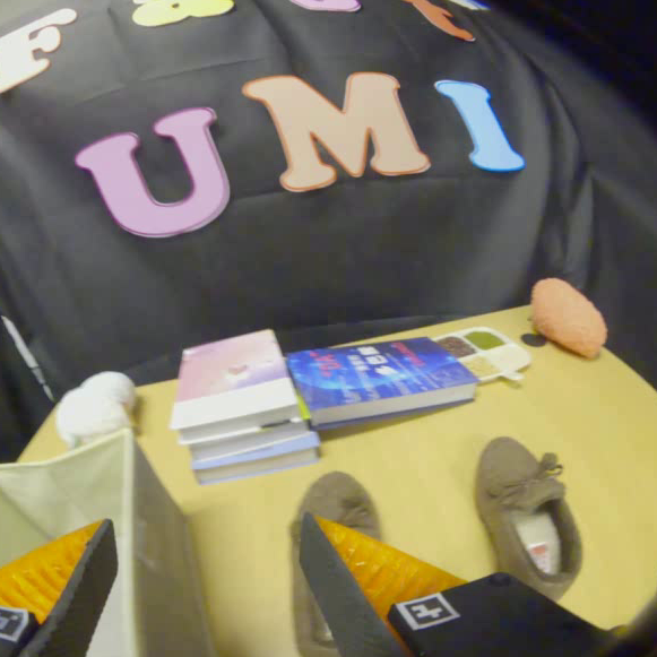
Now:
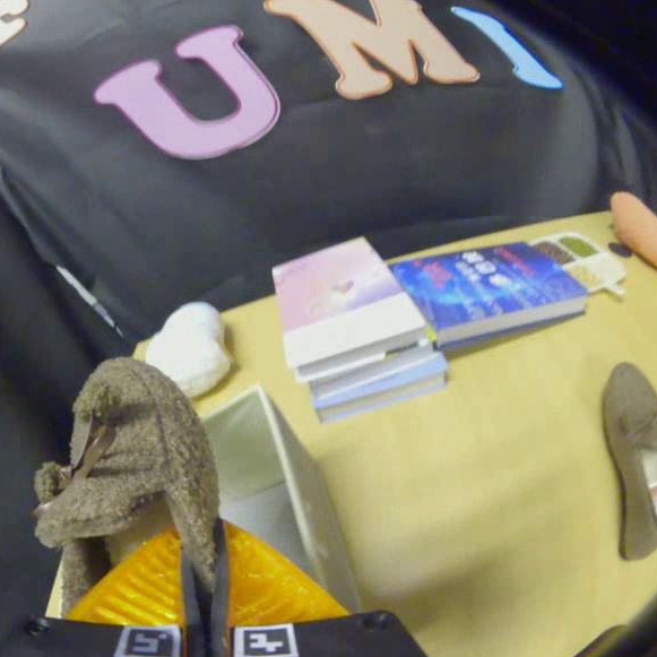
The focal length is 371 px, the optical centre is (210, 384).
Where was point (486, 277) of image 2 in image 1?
[374, 368]
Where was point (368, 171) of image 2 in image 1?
[296, 267]
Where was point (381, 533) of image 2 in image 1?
[233, 583]
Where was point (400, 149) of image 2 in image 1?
[331, 248]
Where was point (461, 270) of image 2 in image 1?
[352, 361]
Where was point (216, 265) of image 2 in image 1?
[142, 340]
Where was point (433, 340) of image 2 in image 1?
[307, 419]
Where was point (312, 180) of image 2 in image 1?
[243, 271]
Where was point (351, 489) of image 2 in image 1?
[210, 542]
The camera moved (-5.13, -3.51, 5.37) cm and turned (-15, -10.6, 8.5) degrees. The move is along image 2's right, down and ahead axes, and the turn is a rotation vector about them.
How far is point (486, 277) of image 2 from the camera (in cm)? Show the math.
Same point in image 1: (374, 368)
Lens distortion: too large to triangulate
Depth ~ 37.9 cm
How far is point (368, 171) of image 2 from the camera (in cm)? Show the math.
Same point in image 1: (296, 267)
Lens distortion: too large to triangulate
Depth ~ 58.1 cm
